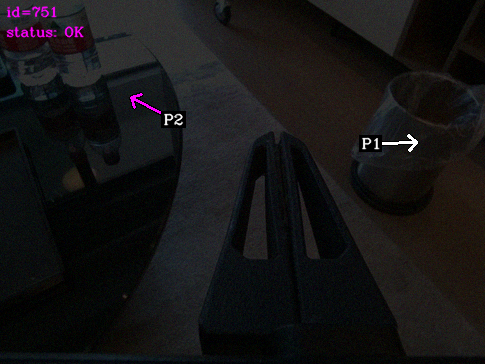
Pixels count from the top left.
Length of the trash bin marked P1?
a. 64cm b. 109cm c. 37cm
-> c. 37cm
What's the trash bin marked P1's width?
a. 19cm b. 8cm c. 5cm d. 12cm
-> a. 19cm
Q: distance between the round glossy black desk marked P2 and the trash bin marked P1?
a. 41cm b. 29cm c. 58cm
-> c. 58cm
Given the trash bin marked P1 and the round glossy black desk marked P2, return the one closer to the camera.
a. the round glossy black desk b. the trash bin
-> a. the round glossy black desk
